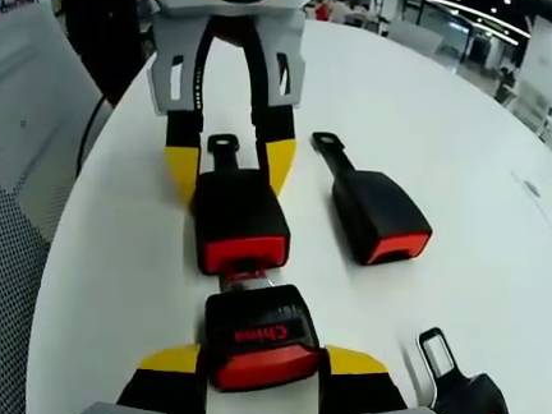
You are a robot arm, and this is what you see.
**Depth reading at pixel (380,345)? Answer in a sentence.**
The depth of pixel (380,345) is 135 millimetres.

**Roughly how much farther back than pixel (260,334) is pixel (234,72)? Answer in a sentence.**
Seen from the camera, pixel (234,72) lies further off than pixel (260,334) by about 306 millimetres.

**Depth ordering question: pixel (124,118) in front of pixel (325,178) relative to the camera? Reply YES or NO.**
NO.

